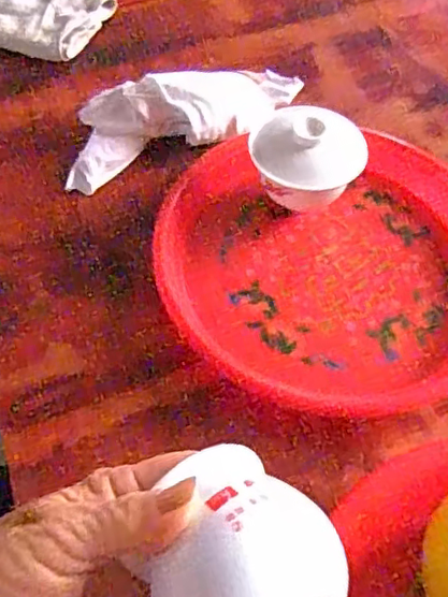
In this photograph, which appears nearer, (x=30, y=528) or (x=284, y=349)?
(x=30, y=528)

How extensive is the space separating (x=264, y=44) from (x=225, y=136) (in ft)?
0.569

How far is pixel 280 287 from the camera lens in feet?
1.596

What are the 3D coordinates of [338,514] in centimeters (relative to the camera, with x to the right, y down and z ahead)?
(6.6, 12.1, 39.6)

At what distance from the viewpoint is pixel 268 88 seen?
580 millimetres

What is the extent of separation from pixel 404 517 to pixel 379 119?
0.353 m

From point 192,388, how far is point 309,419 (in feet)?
0.259

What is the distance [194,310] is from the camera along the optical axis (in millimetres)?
464

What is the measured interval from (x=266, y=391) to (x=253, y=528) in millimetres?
187

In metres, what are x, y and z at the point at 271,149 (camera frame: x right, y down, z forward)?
(0.036, -0.112, 0.466)

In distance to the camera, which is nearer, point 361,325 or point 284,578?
point 284,578

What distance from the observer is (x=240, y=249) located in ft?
1.639

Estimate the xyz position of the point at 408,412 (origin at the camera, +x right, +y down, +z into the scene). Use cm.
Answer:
(11.5, 6.9, 42.1)

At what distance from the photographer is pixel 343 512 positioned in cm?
39.6

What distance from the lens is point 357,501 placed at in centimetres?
39.7

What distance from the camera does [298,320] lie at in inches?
18.50

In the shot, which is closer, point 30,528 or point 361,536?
point 30,528

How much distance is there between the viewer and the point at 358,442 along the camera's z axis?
1.337ft

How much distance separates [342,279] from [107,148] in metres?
0.232

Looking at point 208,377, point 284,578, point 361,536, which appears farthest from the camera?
point 208,377

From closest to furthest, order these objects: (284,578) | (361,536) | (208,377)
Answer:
(284,578) → (361,536) → (208,377)

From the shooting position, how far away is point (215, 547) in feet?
0.798

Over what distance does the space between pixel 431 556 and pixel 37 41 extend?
22.33 inches
